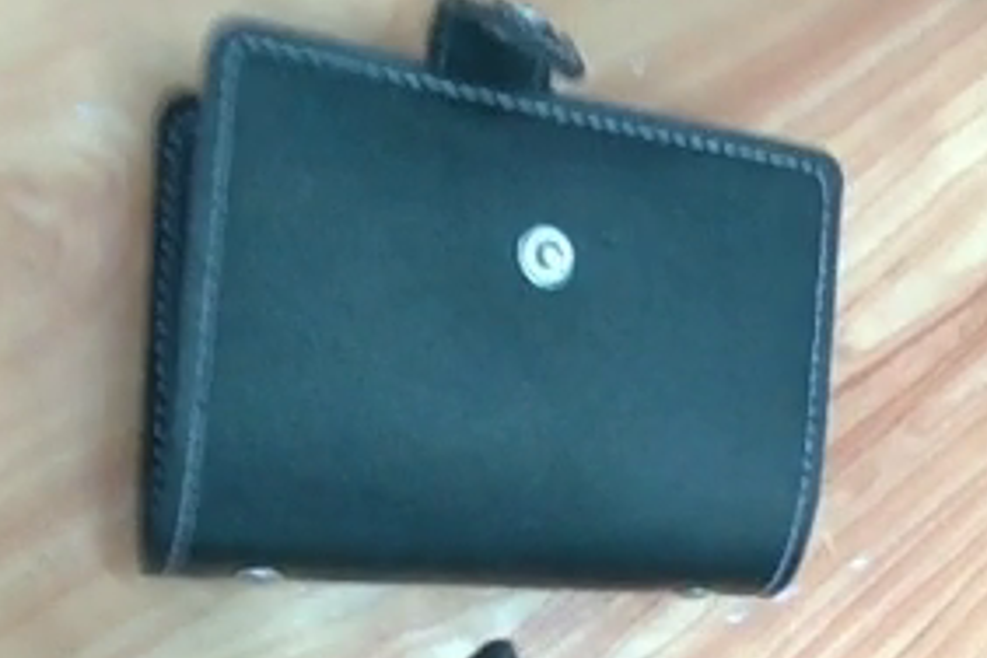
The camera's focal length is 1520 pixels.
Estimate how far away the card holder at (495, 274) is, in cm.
22.9
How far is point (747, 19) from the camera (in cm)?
27.4
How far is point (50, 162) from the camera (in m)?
0.22
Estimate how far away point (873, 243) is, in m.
0.29
